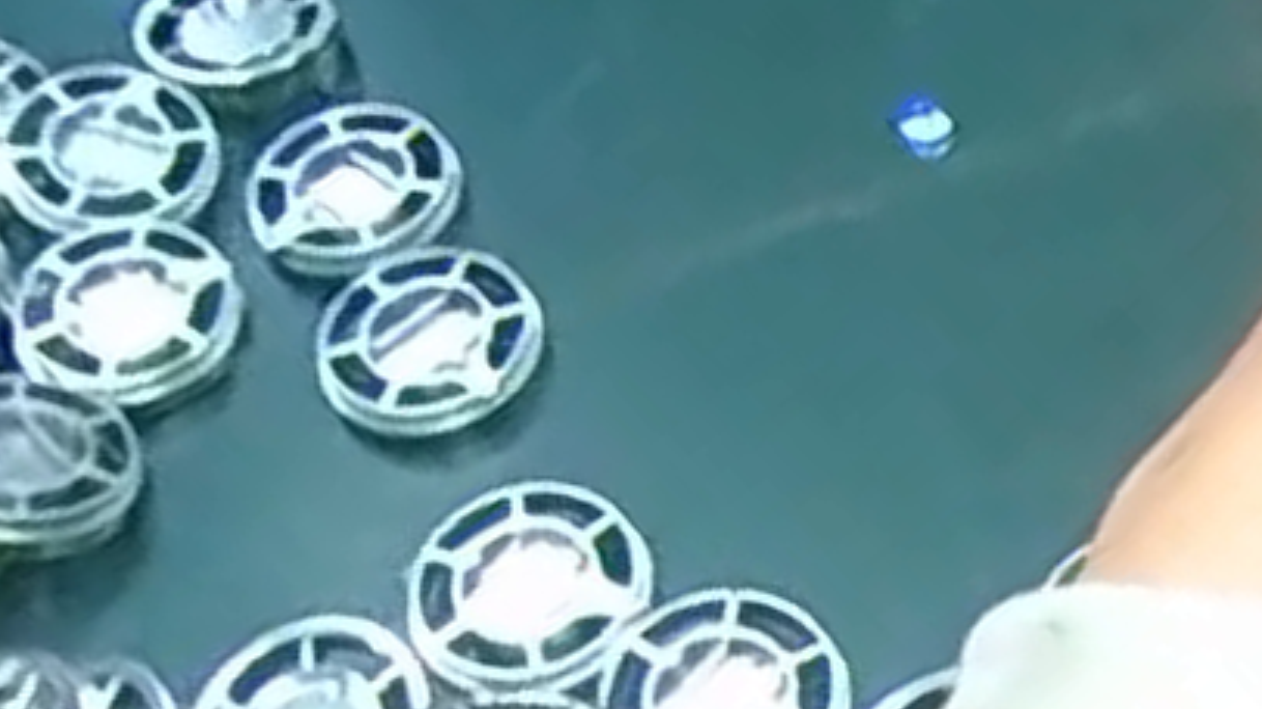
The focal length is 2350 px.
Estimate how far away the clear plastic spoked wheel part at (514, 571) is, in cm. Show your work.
Opposite edges: (406, 584), (654, 584)
Actual size ≈ 4.1 cm
Apparent size = 654 − 406 = 248 px
Distance = focal length × actual size ÷ apparent size = 2350 × 4.1 ÷ 248 = 38.9 cm
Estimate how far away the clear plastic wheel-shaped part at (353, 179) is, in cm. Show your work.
Opposite edges: (244, 190), (464, 190)
Actual size ≈ 4.2 cm
Apparent size = 464 − 244 = 220 px
Distance = focal length × actual size ÷ apparent size = 2350 × 4.2 ÷ 220 = 44.9 cm
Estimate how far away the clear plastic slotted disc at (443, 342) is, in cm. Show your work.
Opposite edges: (315, 342), (546, 342)
Actual size ≈ 4.2 cm
Apparent size = 546 − 315 = 231 px
Distance = focal length × actual size ÷ apparent size = 2350 × 4.2 ÷ 231 = 42.7 cm
